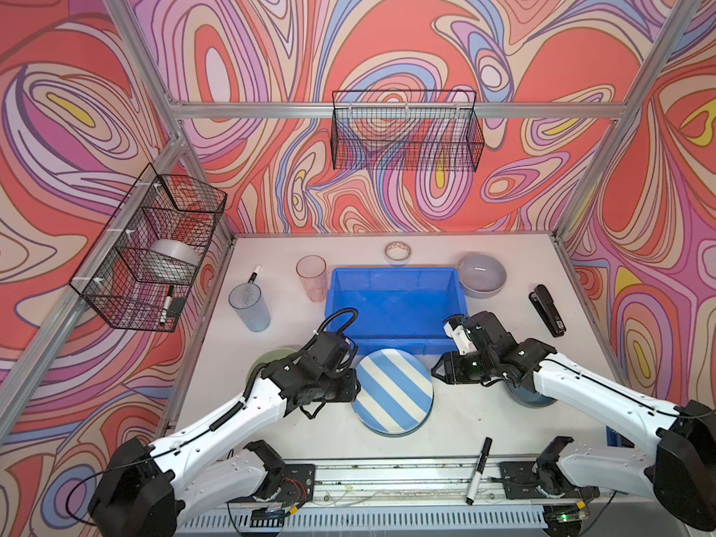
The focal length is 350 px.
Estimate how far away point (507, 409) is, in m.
0.852
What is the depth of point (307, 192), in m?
1.146
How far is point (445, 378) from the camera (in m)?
0.748
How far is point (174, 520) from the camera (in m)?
0.427
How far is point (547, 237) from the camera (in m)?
1.254
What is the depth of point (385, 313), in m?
1.033
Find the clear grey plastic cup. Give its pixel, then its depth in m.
(246, 299), 0.979 m
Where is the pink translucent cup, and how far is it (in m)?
(311, 269), 0.970 m
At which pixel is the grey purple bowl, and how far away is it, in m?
(485, 275), 1.100 m
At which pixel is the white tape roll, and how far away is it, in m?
(173, 261), 0.711 m
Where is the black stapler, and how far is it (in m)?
(541, 298), 1.011 m
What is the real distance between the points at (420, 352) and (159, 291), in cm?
64.6
